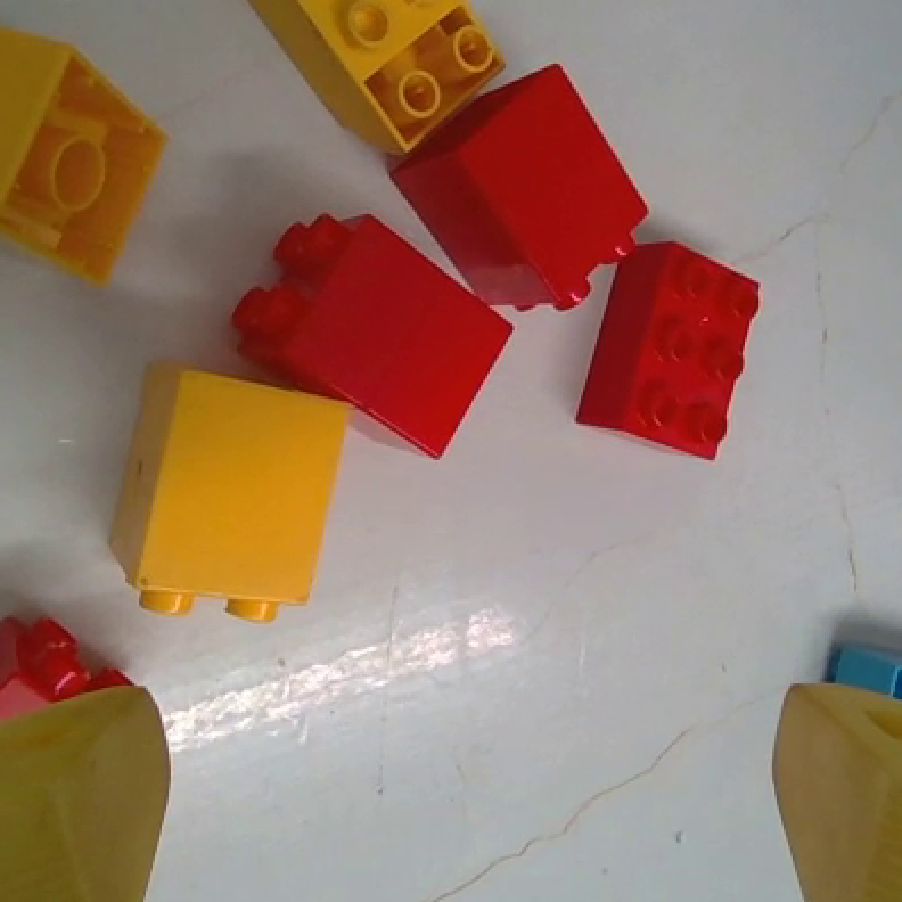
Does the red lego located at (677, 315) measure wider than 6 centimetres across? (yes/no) No.
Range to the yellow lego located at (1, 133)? ~13.8 centimetres.
